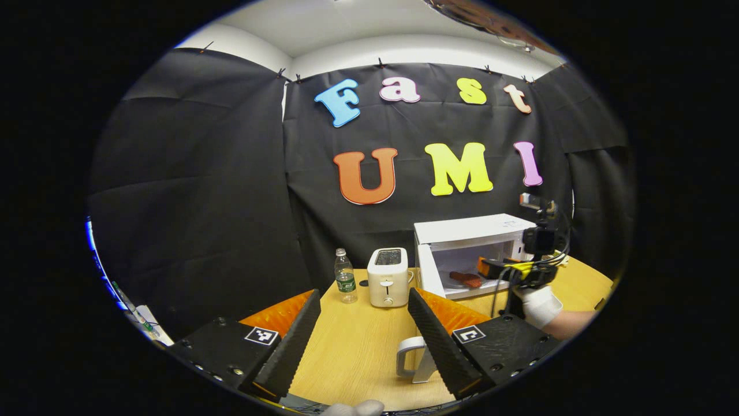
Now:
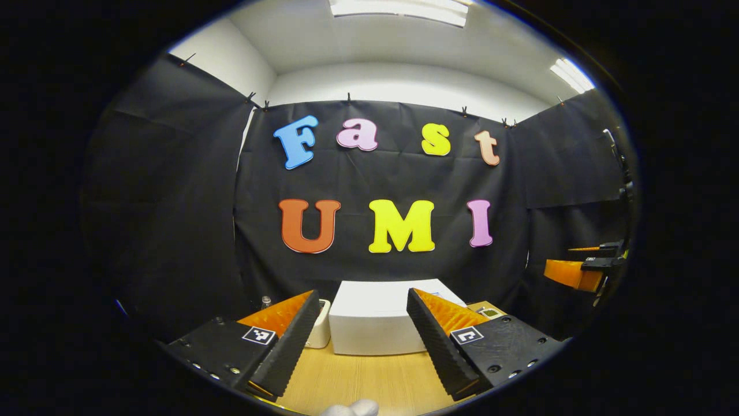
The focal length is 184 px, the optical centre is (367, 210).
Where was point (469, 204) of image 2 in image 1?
[515, 145]
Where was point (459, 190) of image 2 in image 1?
[503, 134]
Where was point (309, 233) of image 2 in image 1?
[369, 182]
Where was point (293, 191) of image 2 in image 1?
[346, 145]
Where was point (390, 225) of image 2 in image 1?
[448, 167]
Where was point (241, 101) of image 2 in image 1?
[272, 76]
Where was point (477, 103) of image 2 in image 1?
[496, 63]
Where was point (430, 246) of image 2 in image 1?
[489, 186]
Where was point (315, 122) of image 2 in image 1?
[354, 84]
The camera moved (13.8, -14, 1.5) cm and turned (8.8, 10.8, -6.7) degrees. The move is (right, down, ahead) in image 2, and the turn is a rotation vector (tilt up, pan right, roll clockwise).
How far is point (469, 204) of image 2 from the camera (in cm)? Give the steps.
In image 1: (515, 145)
Lens distortion: too large to triangulate
Depth ≈ 89.2 cm
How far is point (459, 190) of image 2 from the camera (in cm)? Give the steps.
In image 1: (503, 134)
Lens distortion: too large to triangulate
Depth ≈ 91.5 cm
